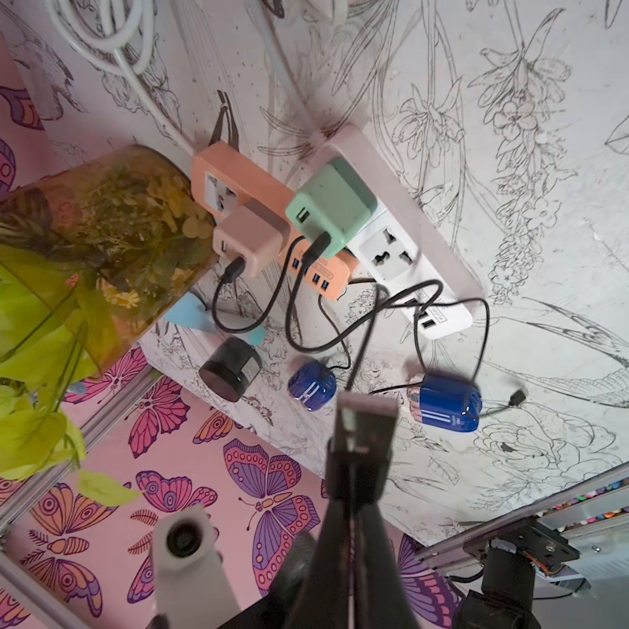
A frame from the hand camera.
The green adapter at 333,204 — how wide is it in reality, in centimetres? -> Best guess: 5.1 centimetres.
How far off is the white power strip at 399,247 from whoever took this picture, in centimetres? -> Its depth is about 24.9 centimetres.
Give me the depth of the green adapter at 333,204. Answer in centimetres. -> About 20.7 centimetres from the camera.
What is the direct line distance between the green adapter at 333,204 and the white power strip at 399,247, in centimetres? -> Around 6.3 centimetres.
